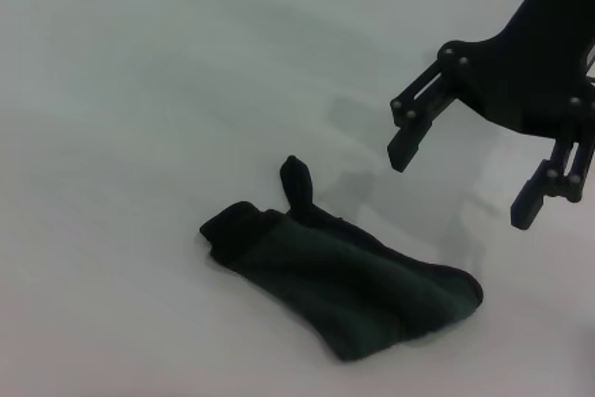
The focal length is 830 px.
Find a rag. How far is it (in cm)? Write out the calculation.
Location: (348, 280)
Edge pixels: (235, 203), (428, 332)
Apparent size = sqrt((428 - 235)^2 + (332 - 203)^2) = 232 px
Real size ≈ 11.4 cm
Depth = focal length * real size / apparent size = 830 * 11.4 / 232 = 40.8 cm
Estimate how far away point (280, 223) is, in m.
0.42
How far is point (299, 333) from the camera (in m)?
0.41
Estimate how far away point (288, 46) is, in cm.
67.8
